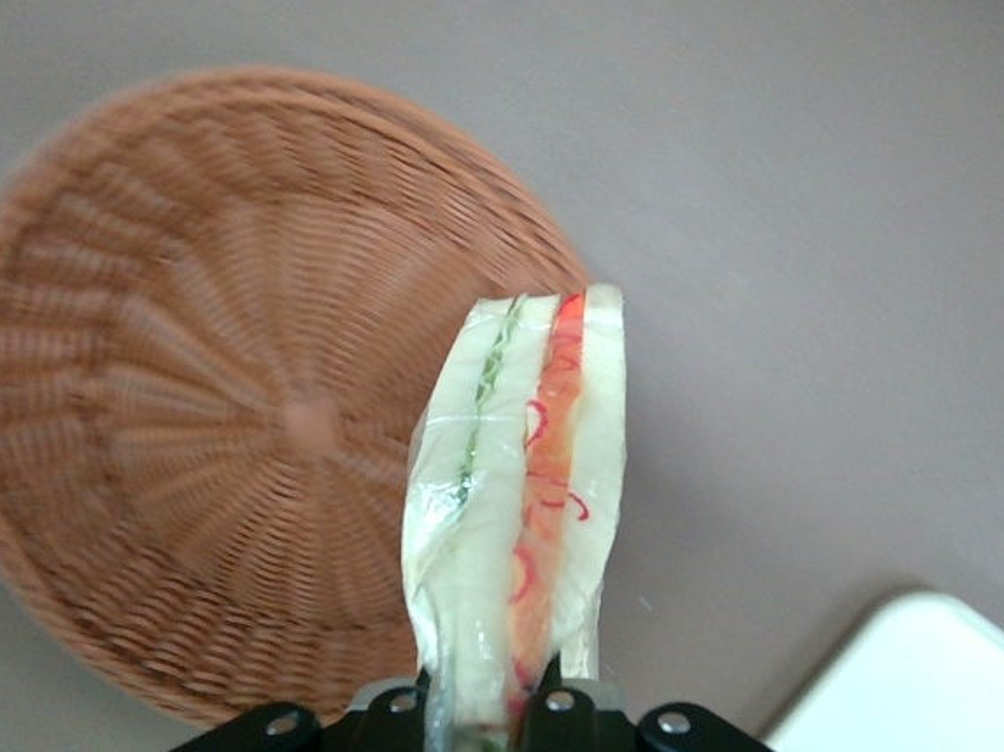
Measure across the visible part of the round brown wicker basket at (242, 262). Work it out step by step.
True size ≈ 28.3 cm
Edge pixels: (100, 669), (360, 84)
Size in the image = sqrt((360 - 100)^2 + (669 - 84)^2) = 640 px
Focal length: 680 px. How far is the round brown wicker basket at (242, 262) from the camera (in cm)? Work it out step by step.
Distance from the camera = focal length * true size / size in the image = 680 * 28.3 / 640 = 30.1 cm
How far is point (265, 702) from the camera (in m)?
0.33
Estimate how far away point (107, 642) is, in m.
0.32
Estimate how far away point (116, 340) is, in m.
0.33
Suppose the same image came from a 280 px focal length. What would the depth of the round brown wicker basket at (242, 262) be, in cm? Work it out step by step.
Distance from the camera = focal length * true size / size in the image = 280 * 28.3 / 640 = 12.4 cm
